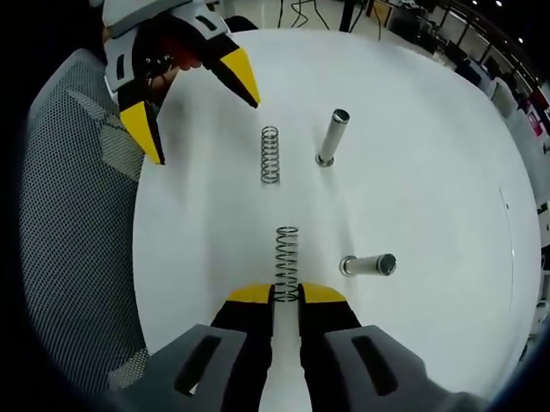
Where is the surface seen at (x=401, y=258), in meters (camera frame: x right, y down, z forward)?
(0.112, 0.047, 0.132)

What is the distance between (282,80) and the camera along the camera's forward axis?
0.21 metres

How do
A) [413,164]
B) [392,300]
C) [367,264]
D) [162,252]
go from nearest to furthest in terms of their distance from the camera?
[367,264] < [392,300] < [162,252] < [413,164]

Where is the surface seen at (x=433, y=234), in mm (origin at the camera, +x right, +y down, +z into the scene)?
(161, 30, 136)

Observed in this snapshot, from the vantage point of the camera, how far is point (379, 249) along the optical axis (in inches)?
5.35

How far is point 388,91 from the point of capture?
20.5 centimetres

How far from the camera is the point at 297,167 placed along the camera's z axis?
162 mm

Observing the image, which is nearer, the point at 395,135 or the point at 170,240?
the point at 170,240

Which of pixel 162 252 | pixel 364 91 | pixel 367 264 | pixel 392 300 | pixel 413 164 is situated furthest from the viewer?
pixel 364 91

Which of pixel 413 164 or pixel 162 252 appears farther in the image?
pixel 413 164

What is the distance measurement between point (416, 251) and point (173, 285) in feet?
0.72

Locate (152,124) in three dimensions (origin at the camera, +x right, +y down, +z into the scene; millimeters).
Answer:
(-87, -57, 101)

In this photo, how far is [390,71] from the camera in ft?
0.75

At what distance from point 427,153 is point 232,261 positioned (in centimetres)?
25.1

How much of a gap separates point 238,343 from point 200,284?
0.09m

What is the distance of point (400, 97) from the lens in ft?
0.66

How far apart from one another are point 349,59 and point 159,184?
35.2 centimetres

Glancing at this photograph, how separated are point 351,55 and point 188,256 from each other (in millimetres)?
400

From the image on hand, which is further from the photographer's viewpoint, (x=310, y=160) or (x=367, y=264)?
(x=310, y=160)

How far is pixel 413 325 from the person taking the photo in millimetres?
109

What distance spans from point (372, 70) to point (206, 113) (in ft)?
0.92

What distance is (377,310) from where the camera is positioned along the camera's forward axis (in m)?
0.12

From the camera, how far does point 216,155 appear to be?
0.555ft
